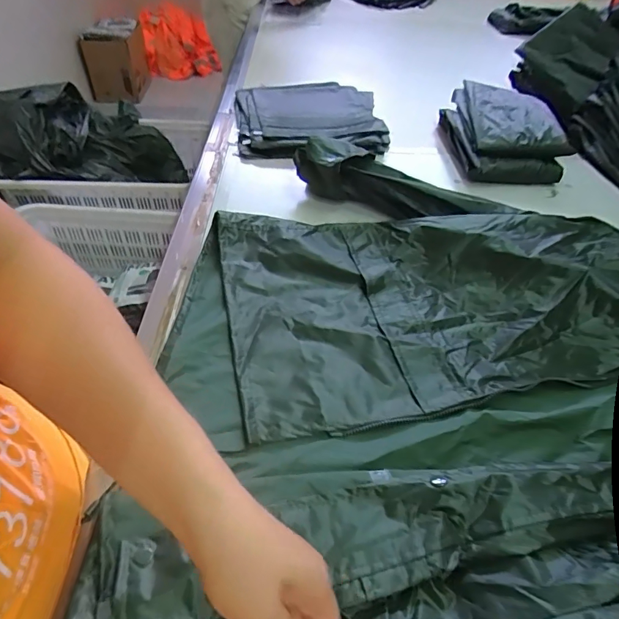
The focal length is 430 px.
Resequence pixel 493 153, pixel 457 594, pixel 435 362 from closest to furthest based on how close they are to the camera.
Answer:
pixel 457 594 → pixel 435 362 → pixel 493 153

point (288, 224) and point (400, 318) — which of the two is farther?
point (288, 224)

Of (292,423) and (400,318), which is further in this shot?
(400,318)

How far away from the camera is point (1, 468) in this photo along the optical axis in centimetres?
28.2

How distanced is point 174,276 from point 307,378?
0.253m

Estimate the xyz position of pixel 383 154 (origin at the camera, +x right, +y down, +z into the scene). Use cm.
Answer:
(15.2, -32.0, 89.4)

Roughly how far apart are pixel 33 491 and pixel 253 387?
226mm

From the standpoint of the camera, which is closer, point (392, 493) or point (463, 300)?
point (392, 493)

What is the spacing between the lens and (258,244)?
0.639 m

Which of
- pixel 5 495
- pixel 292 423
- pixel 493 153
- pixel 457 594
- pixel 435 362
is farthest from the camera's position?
pixel 493 153

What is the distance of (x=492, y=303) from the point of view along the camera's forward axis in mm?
578

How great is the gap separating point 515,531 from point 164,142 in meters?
1.888

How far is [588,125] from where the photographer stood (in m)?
0.975

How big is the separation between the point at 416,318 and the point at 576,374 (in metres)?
0.198

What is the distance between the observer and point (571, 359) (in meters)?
0.532

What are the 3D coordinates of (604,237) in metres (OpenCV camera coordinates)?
(0.432, -0.106, 0.633)

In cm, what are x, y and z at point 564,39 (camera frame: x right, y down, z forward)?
(63.3, -67.1, 107.5)

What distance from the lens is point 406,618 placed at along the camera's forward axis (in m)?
0.326

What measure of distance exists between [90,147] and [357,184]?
1.423 m

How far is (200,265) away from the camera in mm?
614

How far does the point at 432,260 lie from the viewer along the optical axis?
625 mm

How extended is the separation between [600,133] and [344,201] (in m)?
0.668

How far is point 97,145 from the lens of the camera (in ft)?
5.621
